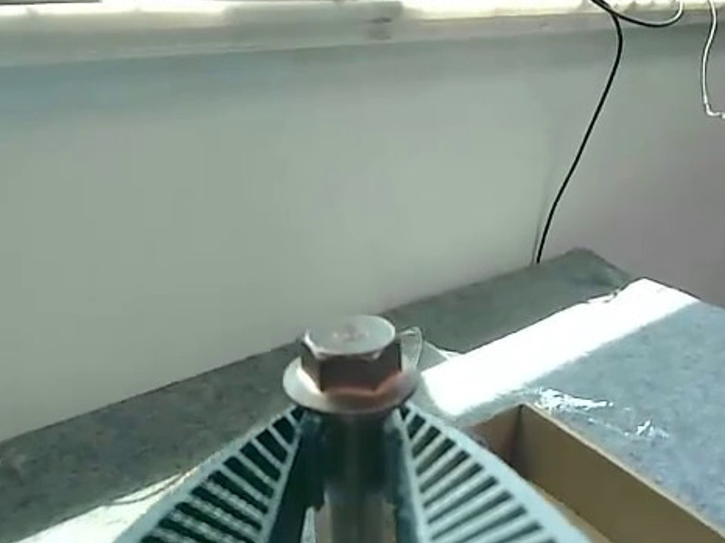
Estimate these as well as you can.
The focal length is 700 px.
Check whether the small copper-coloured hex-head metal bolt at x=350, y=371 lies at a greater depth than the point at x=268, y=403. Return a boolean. false
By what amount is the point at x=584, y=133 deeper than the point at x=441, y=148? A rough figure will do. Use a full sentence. The depth offset of the point at x=584, y=133 relative to the point at x=441, y=148 is 5 inches.
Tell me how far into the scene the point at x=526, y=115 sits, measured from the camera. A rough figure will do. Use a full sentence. The distance from the camera to the point at x=526, y=115 is 27 inches.
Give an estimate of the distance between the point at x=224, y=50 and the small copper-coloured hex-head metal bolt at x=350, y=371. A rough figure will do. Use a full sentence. The estimated distance from the small copper-coloured hex-head metal bolt at x=350, y=371 to the point at x=224, y=50 is 15 inches.
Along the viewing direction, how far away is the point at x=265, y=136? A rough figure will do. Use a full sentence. The point at x=265, y=136 appears at a camera distance of 20 inches.
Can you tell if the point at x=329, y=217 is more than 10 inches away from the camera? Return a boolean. true
